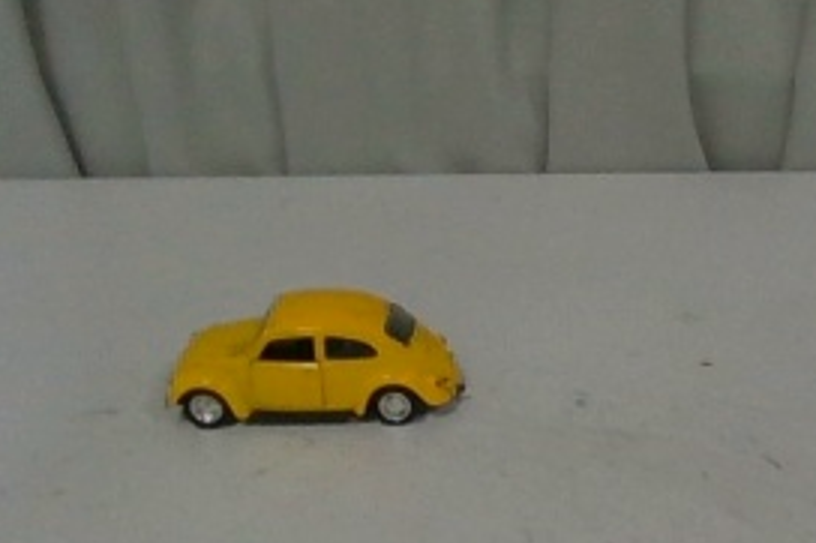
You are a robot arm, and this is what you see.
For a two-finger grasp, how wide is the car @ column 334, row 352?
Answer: 48 mm
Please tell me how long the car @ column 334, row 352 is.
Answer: 109 mm
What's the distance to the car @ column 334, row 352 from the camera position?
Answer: 474 mm
